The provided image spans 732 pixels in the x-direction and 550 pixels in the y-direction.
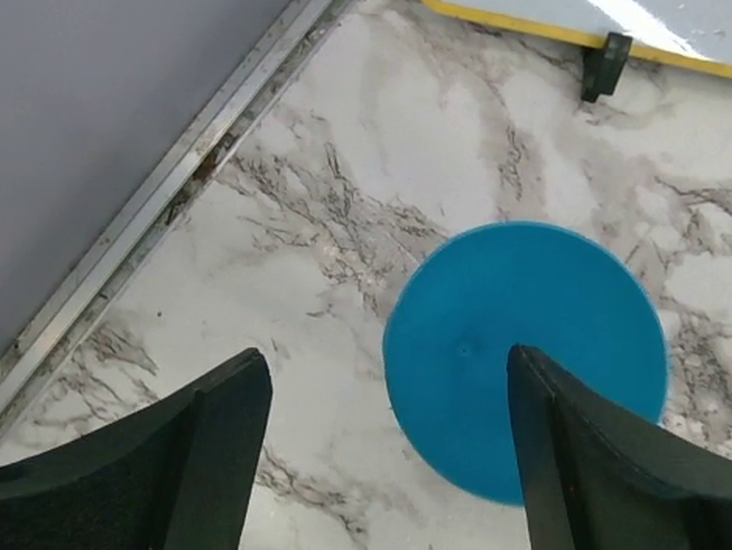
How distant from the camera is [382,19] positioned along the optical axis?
13.75 inches

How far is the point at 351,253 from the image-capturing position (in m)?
0.34

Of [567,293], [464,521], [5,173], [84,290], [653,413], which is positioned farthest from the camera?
[84,290]

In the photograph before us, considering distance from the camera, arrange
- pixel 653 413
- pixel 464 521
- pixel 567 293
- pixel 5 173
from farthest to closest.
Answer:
1. pixel 464 521
2. pixel 5 173
3. pixel 567 293
4. pixel 653 413

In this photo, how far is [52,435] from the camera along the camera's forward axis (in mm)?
336

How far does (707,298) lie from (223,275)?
27.5 cm

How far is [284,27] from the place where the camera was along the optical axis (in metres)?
0.36

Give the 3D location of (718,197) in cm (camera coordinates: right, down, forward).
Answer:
(20.6, -4.6, 34.0)

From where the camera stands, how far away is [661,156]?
342 millimetres

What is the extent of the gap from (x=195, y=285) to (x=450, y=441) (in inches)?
7.79

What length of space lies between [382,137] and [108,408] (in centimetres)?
20.9

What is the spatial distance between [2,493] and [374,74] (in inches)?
12.41

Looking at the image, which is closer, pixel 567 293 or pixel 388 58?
pixel 567 293

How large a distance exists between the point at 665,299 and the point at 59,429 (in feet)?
1.12

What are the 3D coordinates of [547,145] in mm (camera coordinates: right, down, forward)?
(104, -74, 343)

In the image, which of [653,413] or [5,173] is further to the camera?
[5,173]

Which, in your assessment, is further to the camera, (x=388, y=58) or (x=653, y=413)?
(x=388, y=58)

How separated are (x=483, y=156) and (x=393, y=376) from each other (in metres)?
0.20

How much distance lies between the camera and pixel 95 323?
1.117ft

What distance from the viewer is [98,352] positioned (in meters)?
0.34

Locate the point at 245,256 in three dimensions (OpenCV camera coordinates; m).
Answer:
(-0.065, -0.010, 0.341)

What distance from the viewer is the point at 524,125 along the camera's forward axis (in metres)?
0.34

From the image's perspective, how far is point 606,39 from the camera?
1.016 ft
